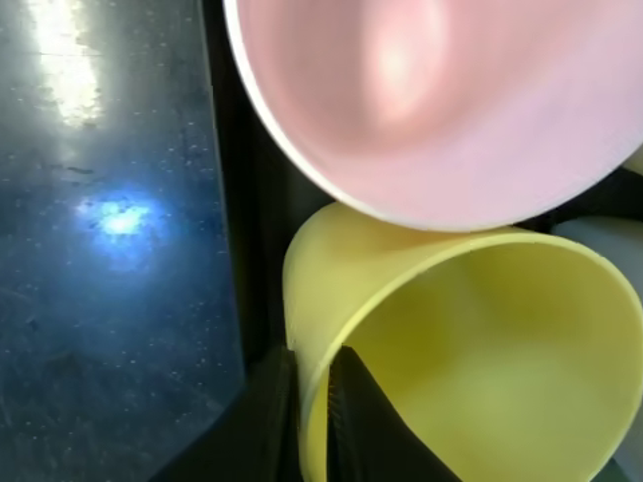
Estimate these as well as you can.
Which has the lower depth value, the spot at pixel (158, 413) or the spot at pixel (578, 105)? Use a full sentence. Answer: Of the spot at pixel (158, 413) and the spot at pixel (578, 105), the lower depth value goes to the spot at pixel (578, 105).
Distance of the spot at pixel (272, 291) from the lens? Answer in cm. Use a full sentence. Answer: The spot at pixel (272, 291) appears at a camera distance of 16.4 centimetres.
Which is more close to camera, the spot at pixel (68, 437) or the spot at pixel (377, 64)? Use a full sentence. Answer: Of the spot at pixel (68, 437) and the spot at pixel (377, 64), the lower depth value goes to the spot at pixel (377, 64).
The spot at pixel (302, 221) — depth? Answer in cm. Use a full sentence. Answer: The camera sees the spot at pixel (302, 221) at a depth of 15.6 centimetres.
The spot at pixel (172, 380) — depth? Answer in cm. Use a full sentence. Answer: By my estimate, the spot at pixel (172, 380) is 17.0 centimetres from the camera.
